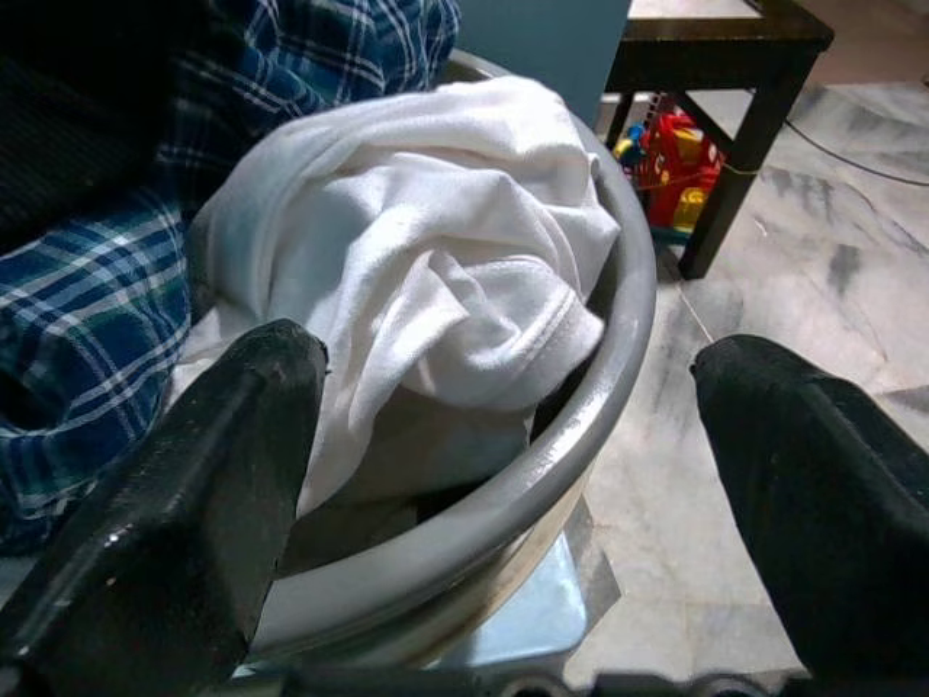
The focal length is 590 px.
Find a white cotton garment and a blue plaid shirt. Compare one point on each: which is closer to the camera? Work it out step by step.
White cotton garment: pixel (430, 231), depth ~ 14.1 cm
Blue plaid shirt: pixel (95, 296), depth ~ 11.9 cm
Depths: 11.9 < 14.1
Answer: blue plaid shirt
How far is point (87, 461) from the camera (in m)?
0.113
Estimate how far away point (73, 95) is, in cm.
13.0
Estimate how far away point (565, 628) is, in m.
0.632
